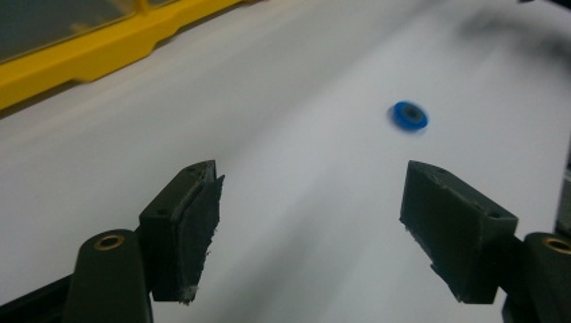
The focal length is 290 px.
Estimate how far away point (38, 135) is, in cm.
18.1
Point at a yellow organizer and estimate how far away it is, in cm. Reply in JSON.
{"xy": [84, 49], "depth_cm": 19.4}
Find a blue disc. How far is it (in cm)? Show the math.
Position in the image: (410, 116)
Edges: (393, 115), (426, 115)
Span in pixels = 426 - 393 = 33 px
Real span: about 2.8 cm
Distance = focal length * real span / span in pixels = 290 * 2.8 / 33 = 24.6 cm
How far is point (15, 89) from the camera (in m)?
0.17
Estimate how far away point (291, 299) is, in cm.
15.4
